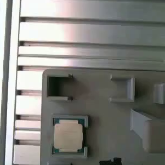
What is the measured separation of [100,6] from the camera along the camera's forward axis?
355mm

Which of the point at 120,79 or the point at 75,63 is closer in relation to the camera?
the point at 120,79

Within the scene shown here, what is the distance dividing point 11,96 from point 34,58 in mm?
72

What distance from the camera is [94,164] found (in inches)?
13.34

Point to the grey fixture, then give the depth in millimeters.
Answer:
(105, 126), 340 millimeters

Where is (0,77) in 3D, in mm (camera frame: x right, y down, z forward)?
(-133, -9, 362)

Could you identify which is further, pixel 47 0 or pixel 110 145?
pixel 47 0

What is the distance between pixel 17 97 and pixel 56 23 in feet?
0.449

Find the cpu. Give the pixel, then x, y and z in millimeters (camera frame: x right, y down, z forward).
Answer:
(68,135), at (-20, 80, 329)

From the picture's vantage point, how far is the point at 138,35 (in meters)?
0.348

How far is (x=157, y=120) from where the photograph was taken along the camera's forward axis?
0.204 m

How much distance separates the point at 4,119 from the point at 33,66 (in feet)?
0.322

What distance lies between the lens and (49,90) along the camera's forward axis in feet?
1.040

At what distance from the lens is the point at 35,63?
0.361 meters

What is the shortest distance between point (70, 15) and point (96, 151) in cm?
22.2

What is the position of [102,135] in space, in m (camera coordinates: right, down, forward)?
(0.031, 0.084, 0.340)

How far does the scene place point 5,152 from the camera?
363 millimetres

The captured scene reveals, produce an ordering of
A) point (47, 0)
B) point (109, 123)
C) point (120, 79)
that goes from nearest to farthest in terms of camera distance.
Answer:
point (120, 79) → point (109, 123) → point (47, 0)

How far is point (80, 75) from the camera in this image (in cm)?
34.7
